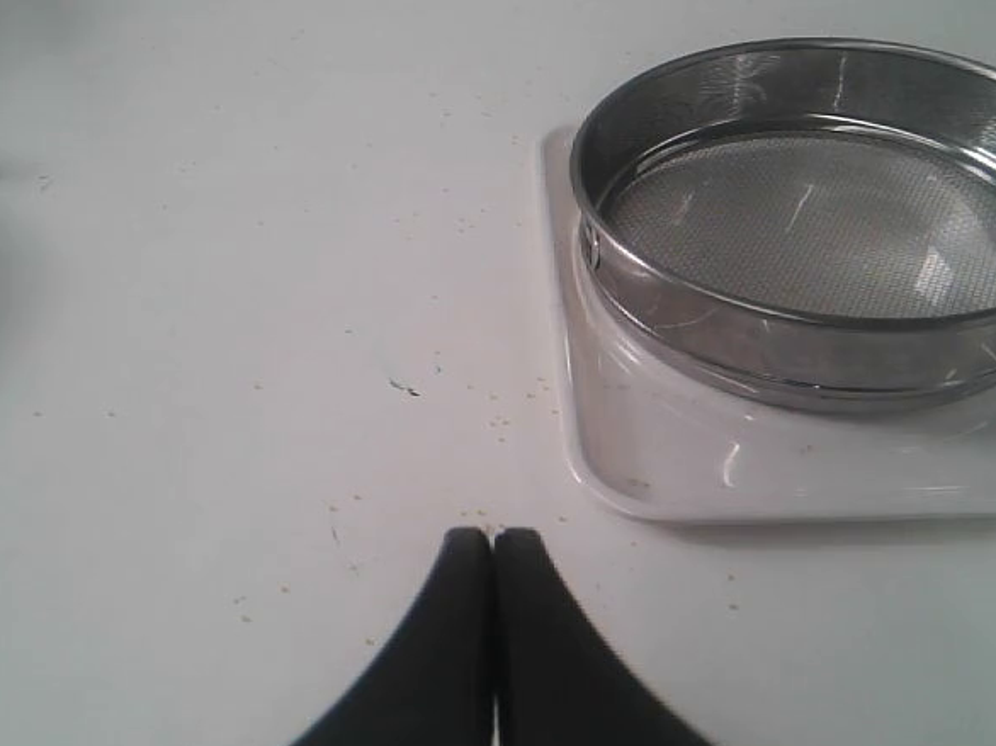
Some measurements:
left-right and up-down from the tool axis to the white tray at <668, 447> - Right: 6.6 cm, then down: 6.0 cm
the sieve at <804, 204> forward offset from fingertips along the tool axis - 29.2 cm
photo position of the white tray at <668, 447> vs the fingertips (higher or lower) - Higher
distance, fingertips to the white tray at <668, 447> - 19.1 cm
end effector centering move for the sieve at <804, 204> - Right: 15.0 cm, then up: 0.5 cm
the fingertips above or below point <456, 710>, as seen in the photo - Above
